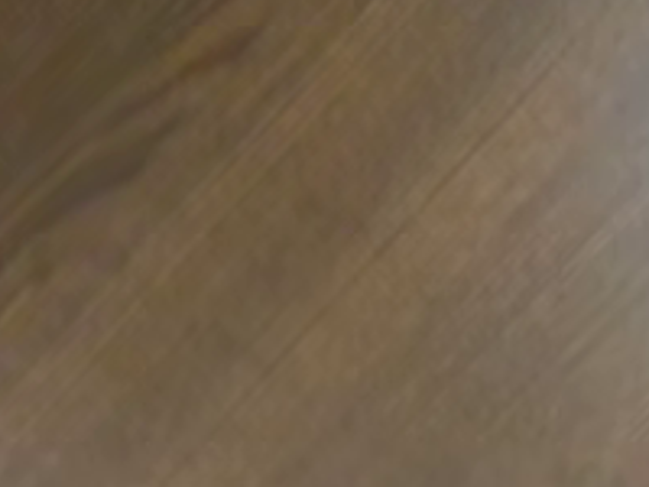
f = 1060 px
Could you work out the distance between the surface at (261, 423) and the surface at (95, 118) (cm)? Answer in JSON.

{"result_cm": 11.2}

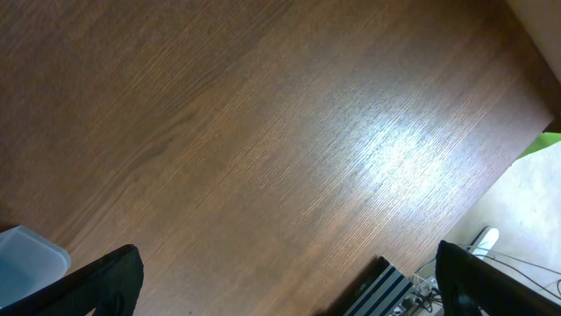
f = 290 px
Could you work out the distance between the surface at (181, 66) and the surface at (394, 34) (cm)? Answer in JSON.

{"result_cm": 26.1}

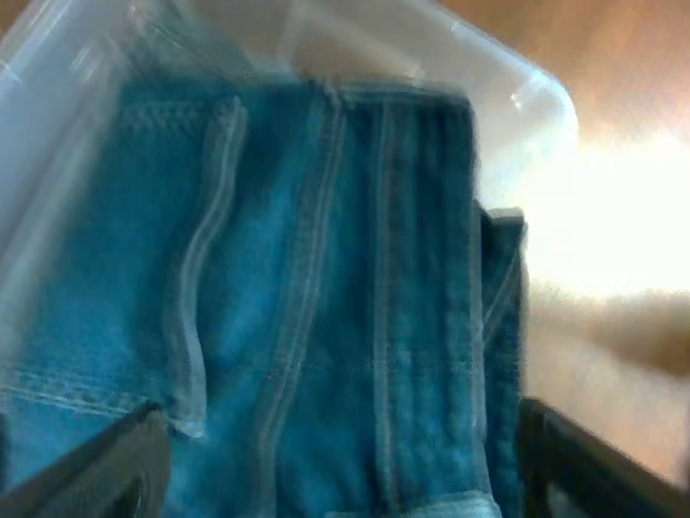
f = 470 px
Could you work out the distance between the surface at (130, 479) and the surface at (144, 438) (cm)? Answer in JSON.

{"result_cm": 0.8}

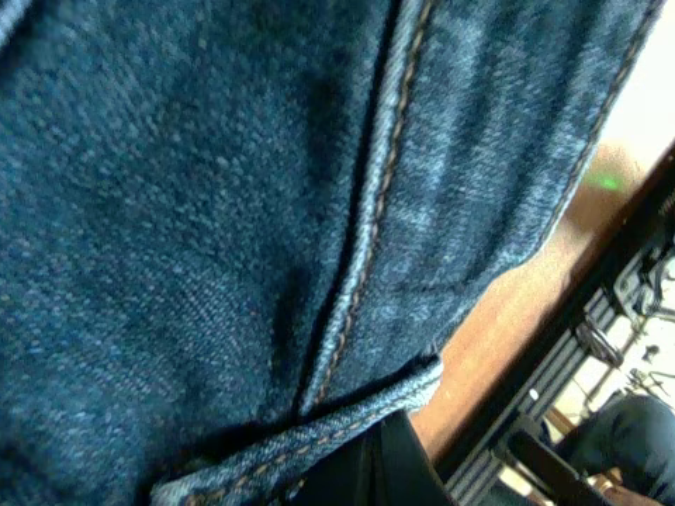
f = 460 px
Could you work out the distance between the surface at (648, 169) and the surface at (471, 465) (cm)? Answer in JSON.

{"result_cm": 30.7}

